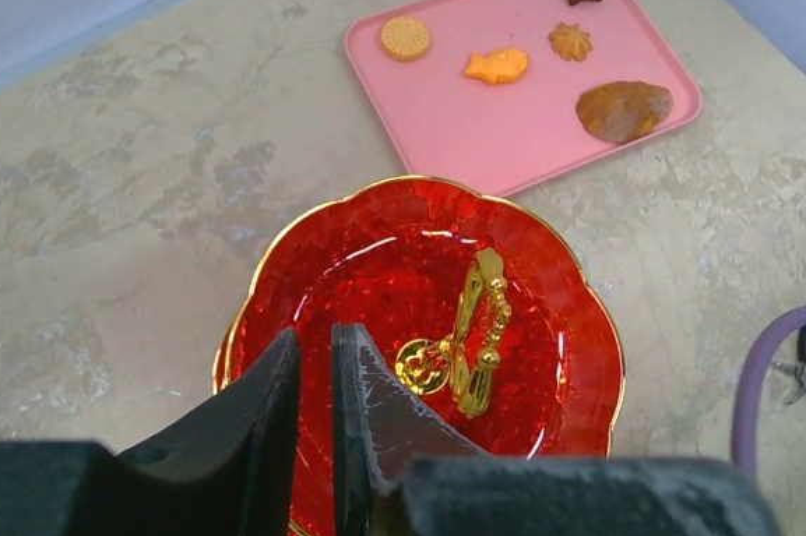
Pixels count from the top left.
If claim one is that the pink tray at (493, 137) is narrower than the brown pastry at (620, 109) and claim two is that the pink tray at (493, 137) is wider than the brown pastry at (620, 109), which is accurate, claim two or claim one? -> Claim two
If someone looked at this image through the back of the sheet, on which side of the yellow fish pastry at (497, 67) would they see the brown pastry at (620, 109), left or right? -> Left
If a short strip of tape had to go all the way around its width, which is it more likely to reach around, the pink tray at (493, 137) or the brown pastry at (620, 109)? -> The brown pastry
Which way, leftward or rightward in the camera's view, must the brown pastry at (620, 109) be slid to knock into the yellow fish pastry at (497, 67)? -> Leftward
